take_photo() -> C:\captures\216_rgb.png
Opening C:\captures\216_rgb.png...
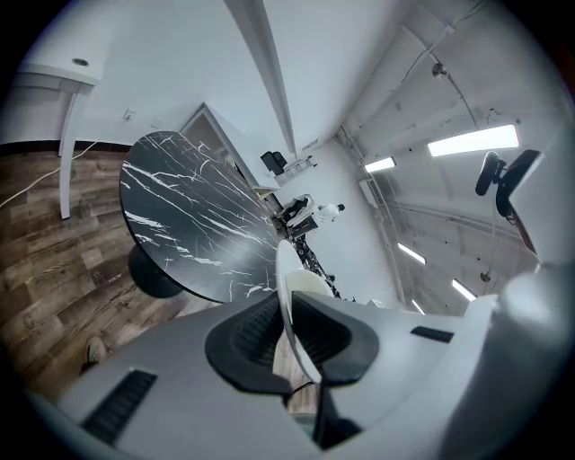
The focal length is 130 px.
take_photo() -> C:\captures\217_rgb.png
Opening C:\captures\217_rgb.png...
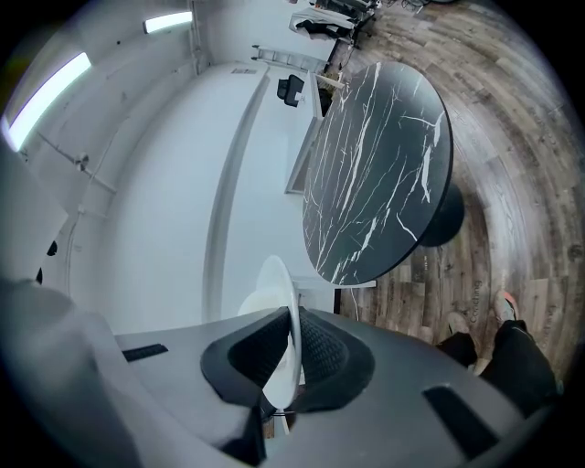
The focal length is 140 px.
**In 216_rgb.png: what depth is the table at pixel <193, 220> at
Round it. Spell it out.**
Thirty-three centimetres.

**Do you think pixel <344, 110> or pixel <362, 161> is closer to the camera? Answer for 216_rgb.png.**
Pixel <344, 110>.

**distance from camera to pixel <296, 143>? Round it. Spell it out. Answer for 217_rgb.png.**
One hundred six centimetres.

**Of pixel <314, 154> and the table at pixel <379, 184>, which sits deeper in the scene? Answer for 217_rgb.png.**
Pixel <314, 154>.

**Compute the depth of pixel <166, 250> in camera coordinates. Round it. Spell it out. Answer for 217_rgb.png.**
One hundred eleven centimetres.

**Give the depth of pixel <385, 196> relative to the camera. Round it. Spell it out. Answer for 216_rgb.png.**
Three hundred sixty-eight centimetres.

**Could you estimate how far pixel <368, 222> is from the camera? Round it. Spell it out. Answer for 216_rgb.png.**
Four hundred thirty-one centimetres.

